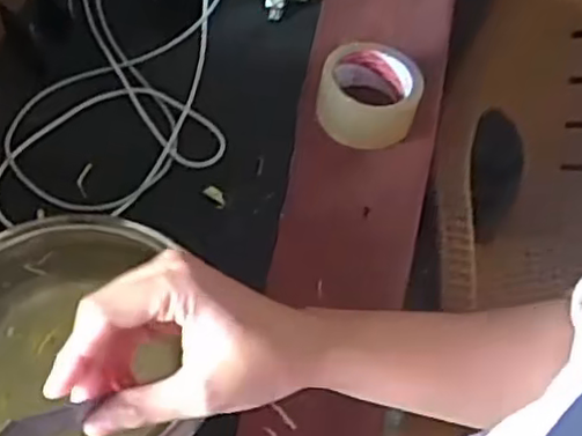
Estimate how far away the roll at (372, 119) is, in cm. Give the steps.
Endpoints: (317, 91), (423, 91)
Physical size ≈ 10.8 cm
Apparent size = 423 - 317 = 106 px
Focal length ≈ 790 px
Depth = focal length · physical size / apparent size = 790 · 10.8 / 106 = 80.5 cm
